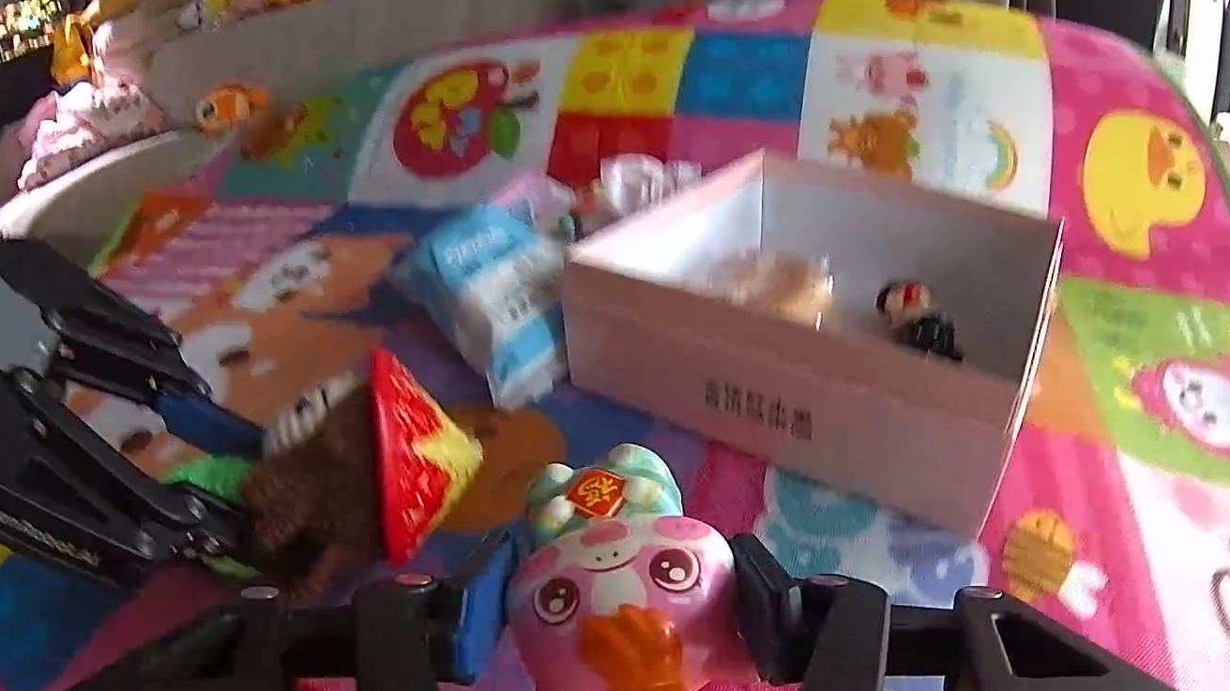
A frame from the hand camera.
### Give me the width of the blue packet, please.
0.073 metres

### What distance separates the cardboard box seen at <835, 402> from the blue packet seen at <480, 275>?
0.182 metres

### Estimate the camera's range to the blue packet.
0.338 metres

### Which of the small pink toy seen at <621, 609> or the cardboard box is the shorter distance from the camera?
the small pink toy

